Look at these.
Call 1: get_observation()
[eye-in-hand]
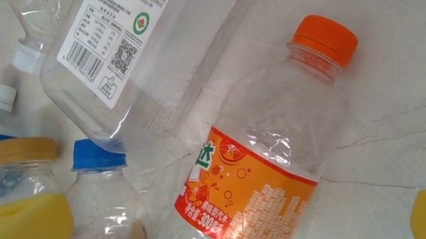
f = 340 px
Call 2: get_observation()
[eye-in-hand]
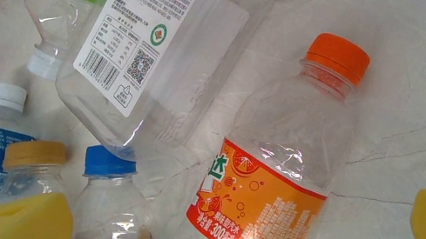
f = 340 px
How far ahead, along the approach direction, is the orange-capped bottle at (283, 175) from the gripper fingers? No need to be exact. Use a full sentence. In the pointing direction, the distance still to close between the jaws and the orange-capped bottle at (283, 175) is 2in.
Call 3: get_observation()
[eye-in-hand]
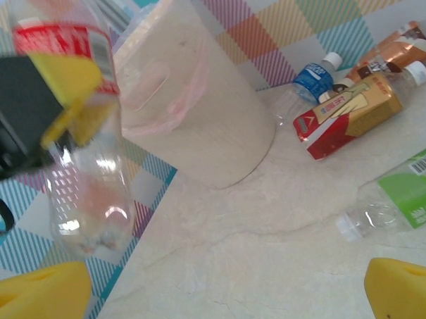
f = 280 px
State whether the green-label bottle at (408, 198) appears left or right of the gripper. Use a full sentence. Aligning the TCP with the green-label bottle at (408, 198) requires a shift to the right.
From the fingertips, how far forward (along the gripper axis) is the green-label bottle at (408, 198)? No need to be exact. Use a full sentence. Measured along the approach axis, the fingertips are short of the green-label bottle at (408, 198) by 6in.
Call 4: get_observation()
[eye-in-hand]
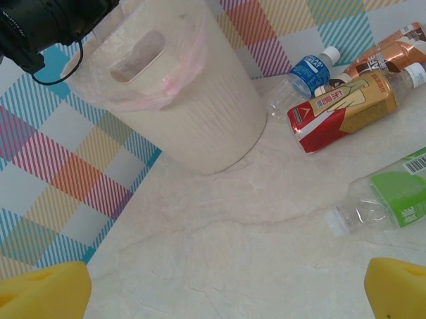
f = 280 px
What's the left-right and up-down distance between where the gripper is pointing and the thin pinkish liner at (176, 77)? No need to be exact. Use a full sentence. Before approaching the thin pinkish liner at (176, 77), the arm must first move 3in left and 1in up.
